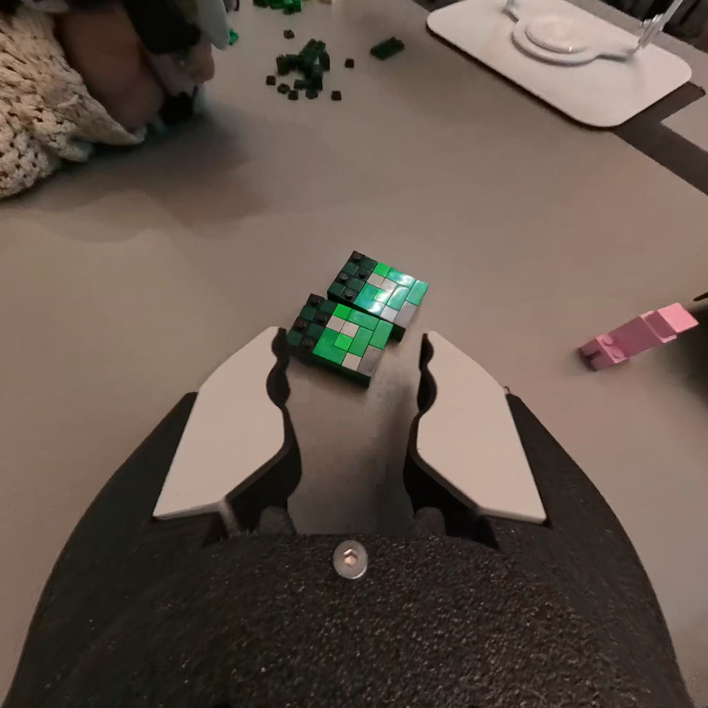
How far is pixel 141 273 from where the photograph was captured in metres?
0.183

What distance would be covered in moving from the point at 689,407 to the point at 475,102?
0.920 feet

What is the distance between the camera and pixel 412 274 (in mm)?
189

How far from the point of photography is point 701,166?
0.237m

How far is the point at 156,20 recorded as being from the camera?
0.156 m

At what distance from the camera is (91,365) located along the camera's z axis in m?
0.160

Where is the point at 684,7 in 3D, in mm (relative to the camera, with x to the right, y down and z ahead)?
(2053, -2153, 1846)

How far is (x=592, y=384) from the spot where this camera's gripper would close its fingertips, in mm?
135

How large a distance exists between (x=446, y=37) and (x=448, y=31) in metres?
0.013

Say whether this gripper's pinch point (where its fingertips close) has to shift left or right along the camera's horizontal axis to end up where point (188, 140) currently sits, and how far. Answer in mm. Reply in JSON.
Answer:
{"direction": "left", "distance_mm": 129}

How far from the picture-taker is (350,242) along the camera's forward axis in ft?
0.649

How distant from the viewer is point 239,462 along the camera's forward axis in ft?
0.227

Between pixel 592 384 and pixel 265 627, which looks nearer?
pixel 265 627

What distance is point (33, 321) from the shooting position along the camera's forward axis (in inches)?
6.65

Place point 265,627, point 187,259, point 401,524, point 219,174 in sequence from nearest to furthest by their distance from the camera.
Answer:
point 265,627 < point 401,524 < point 187,259 < point 219,174

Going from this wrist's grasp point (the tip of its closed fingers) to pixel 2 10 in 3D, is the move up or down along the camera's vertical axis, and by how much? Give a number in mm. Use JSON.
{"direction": "up", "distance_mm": 176}

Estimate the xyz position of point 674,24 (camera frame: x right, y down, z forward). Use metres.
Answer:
(1.856, -1.907, 1.720)

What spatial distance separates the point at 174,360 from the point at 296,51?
0.319 metres

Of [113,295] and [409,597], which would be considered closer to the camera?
[409,597]

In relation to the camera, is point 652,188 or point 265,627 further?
point 652,188

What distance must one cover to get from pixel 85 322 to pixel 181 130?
173 mm

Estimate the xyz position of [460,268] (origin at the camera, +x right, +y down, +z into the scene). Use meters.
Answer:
(0.069, -0.055, 0.192)

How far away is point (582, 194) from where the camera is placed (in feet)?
0.725

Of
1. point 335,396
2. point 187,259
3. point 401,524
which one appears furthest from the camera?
point 187,259

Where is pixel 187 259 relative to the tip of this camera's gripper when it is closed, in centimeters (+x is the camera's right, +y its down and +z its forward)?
(-10.6, -5.0, 4.5)

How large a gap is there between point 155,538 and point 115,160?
279mm

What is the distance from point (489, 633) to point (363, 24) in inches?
18.26
